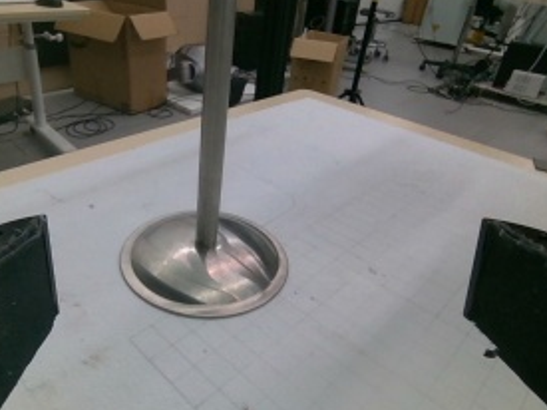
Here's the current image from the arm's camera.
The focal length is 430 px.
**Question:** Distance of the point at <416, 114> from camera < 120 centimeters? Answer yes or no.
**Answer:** no

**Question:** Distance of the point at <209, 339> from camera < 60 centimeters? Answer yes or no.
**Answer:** yes

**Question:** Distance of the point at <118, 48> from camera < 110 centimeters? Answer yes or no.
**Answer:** no

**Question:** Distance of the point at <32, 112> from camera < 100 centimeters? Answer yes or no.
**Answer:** no

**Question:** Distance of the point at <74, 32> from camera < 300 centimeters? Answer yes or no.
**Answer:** yes

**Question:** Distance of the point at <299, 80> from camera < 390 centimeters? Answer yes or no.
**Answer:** yes

